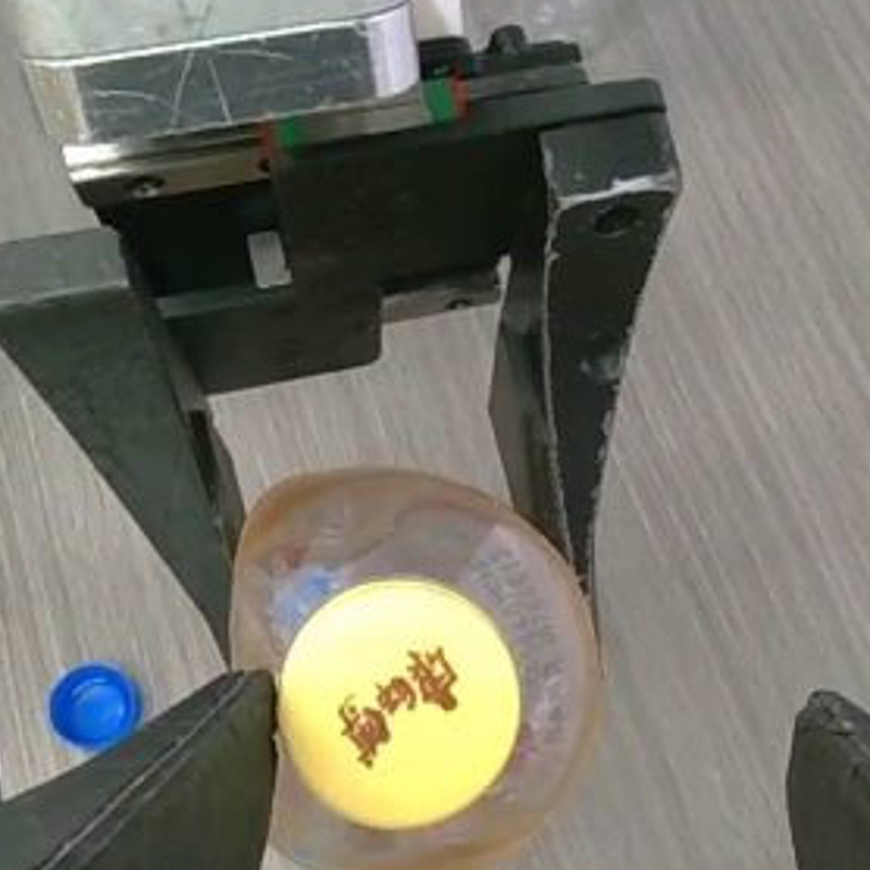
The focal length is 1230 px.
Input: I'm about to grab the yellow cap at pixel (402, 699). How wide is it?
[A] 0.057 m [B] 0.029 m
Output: [B] 0.029 m
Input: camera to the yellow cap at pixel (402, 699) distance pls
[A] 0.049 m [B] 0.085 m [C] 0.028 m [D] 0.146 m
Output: [D] 0.146 m
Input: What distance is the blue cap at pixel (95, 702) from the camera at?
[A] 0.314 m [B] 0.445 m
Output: [B] 0.445 m
